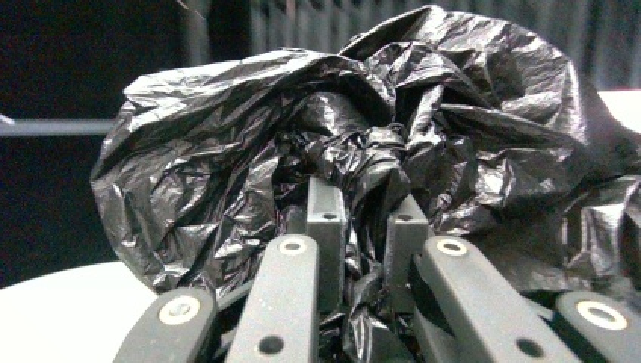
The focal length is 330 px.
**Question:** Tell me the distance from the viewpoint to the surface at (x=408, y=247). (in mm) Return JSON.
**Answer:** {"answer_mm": 83}

